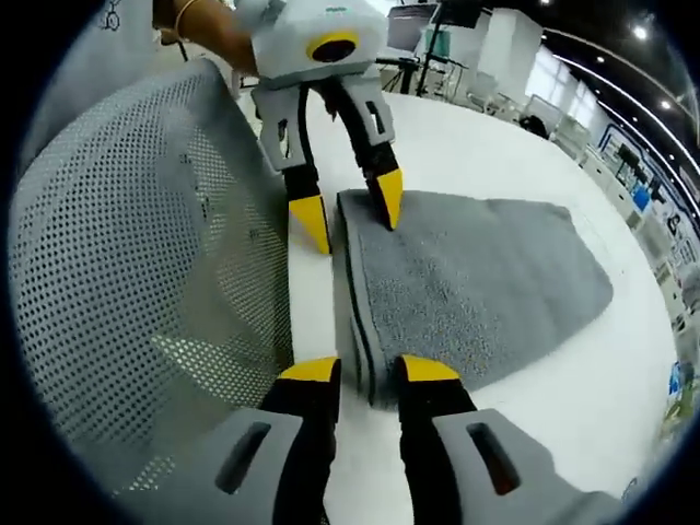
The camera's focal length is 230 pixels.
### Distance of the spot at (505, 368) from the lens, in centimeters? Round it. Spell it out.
Twelve centimetres.

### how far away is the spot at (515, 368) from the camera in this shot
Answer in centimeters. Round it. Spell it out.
Twelve centimetres.

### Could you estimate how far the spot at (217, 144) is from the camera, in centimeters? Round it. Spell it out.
Fourteen centimetres.

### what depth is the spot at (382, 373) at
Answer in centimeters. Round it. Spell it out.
Eleven centimetres.

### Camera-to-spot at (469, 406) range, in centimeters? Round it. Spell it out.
Six centimetres.

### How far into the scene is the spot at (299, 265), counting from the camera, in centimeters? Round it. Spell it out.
Sixteen centimetres.

